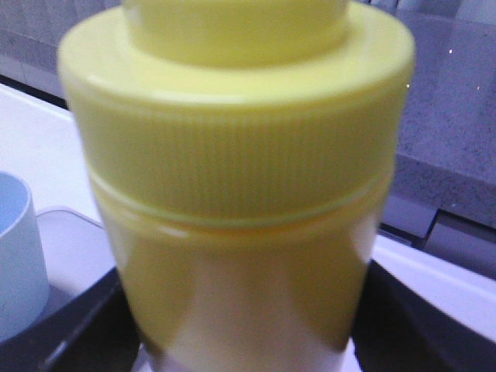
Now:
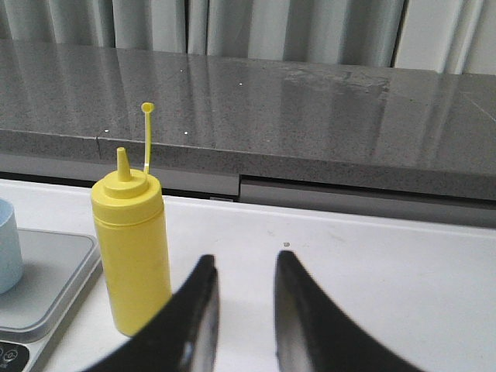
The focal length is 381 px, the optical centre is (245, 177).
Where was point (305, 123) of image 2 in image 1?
out of view
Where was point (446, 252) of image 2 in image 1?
out of view
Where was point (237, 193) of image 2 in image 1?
[424, 235]
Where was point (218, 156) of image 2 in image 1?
[414, 170]
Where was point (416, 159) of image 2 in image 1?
out of view
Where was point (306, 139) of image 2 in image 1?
out of view
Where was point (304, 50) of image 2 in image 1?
out of view
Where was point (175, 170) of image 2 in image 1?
hidden
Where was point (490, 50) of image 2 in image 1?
out of view
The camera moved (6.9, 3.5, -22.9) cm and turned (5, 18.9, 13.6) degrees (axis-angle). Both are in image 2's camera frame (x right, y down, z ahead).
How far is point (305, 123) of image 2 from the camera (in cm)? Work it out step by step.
Same point in image 1: out of view, so can't triangulate
Depth: about 67.8 cm
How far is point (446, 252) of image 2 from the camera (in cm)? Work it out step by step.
Same point in image 1: out of view, so can't triangulate
Depth: about 53.1 cm
